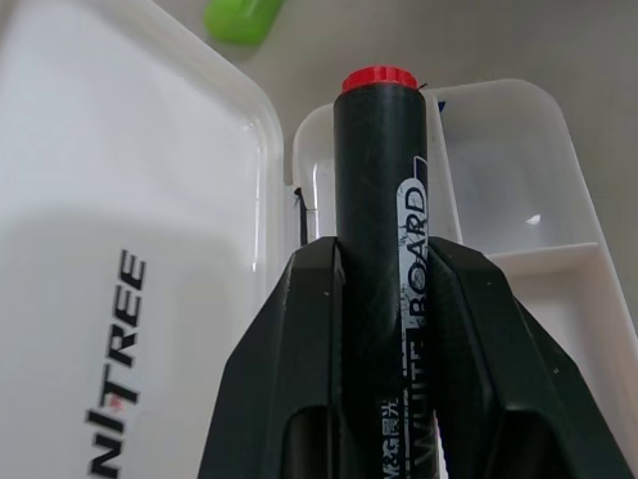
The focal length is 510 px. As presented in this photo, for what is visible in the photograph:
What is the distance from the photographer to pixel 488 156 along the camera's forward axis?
0.181m

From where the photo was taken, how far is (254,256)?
0.173 meters

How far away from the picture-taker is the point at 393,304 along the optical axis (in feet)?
0.273

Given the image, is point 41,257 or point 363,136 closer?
point 363,136

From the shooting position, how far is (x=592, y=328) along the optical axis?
149 mm

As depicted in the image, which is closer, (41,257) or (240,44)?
(41,257)

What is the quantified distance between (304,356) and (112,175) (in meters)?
0.101

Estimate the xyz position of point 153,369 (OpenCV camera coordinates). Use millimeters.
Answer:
(-43, 33, 134)

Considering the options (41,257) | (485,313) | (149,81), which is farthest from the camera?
(149,81)

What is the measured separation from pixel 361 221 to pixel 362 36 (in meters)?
0.167

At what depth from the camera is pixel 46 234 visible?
0.403 ft

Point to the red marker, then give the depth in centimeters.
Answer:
(376, 285), 8.5 centimeters

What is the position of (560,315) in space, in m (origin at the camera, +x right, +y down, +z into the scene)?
(0.074, 0.023, 0.153)

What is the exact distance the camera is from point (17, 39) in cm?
12.8

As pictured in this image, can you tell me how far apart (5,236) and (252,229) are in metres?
0.078

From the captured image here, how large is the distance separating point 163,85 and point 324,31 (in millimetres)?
98

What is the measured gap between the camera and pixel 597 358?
145 mm

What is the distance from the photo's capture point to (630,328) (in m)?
0.145
